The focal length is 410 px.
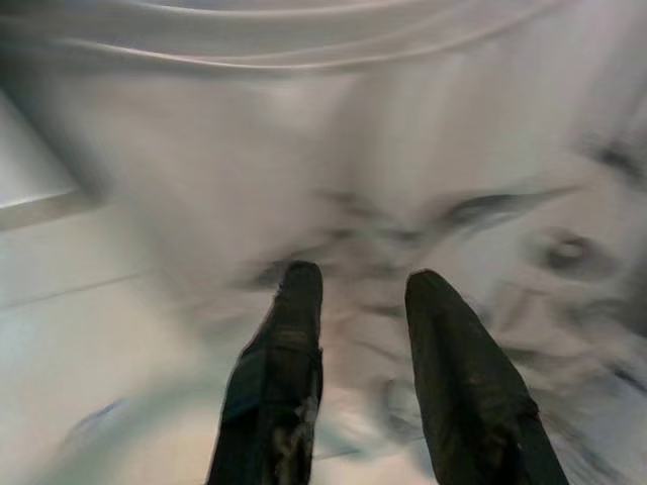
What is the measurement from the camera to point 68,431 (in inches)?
33.03
